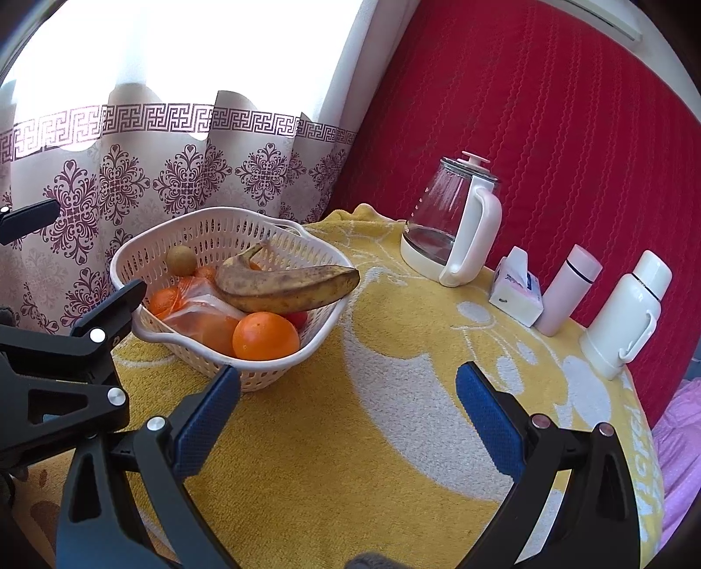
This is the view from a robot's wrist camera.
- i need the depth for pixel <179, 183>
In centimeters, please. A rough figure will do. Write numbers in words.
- Thirty-six centimetres
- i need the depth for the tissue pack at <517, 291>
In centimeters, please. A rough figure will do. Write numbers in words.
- Thirty-six centimetres
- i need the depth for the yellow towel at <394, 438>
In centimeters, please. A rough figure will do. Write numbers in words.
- Eighteen centimetres
